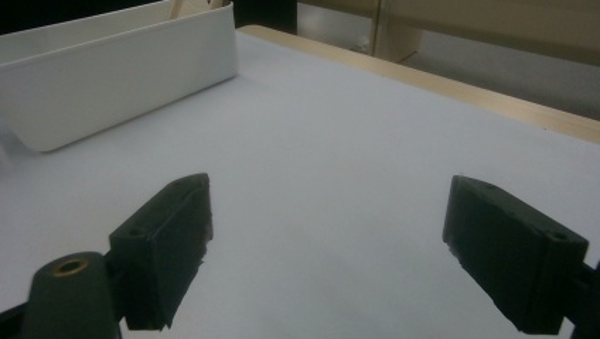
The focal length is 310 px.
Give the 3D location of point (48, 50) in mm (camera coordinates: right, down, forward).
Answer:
(-284, -135, 346)

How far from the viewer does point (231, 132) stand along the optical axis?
0.343 meters

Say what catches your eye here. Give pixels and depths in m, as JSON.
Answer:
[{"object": "bin", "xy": [112, 78], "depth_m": 0.324}]

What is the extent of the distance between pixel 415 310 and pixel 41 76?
14.48 inches

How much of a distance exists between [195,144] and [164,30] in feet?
0.441

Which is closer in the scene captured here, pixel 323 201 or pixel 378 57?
pixel 323 201

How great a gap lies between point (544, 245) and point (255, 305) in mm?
171

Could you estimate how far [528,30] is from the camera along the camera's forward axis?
1312 millimetres

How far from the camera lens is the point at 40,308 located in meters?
0.050

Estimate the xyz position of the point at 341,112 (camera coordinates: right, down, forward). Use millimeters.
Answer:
(50, -68, 366)

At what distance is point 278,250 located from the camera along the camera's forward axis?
22.7 centimetres

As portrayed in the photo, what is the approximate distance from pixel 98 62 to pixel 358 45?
88.03 inches

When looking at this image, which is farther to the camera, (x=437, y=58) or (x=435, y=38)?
(x=435, y=38)

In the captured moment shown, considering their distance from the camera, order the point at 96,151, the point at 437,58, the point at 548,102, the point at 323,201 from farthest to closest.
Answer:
1. the point at 437,58
2. the point at 548,102
3. the point at 96,151
4. the point at 323,201

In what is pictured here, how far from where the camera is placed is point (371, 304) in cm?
19.4

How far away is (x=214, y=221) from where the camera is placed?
0.814 ft

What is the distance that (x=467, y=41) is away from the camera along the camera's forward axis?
2.308 metres

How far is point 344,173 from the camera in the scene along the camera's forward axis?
288 millimetres
